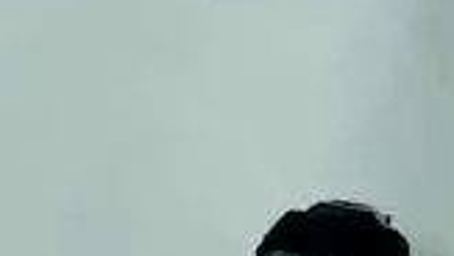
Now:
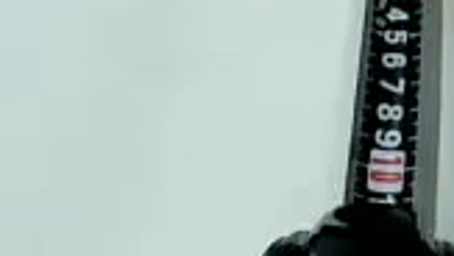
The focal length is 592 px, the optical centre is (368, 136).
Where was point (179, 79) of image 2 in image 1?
[234, 111]
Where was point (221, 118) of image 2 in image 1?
[264, 143]
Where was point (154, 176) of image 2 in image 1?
[209, 179]
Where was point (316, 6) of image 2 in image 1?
[342, 70]
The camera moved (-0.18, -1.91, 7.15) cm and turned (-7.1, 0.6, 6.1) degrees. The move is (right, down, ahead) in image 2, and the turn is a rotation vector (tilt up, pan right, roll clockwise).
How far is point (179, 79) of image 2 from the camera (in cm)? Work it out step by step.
Same point in image 1: (234, 111)
Lens distortion: too large to triangulate
Estimated depth ≈ 21.2 cm
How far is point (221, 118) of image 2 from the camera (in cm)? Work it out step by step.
Same point in image 1: (264, 143)
Lens distortion: small
Corrected for the turn = (264, 143) rotated by (7.1, -0.6, -6.1) degrees = (254, 81)
Shift in y = 81 - 118 = -37 px
Pixels from centre = 81 - 136 = -55 px
Depth = (focal length × move down - pixels from centre × move ahead) / shift = (592 × (-1.91) - (-55) × 7.15) / (-37) = (-1130.72 - (-393.25)) / (-37) = -737.47 / (-37) = 19.9 cm
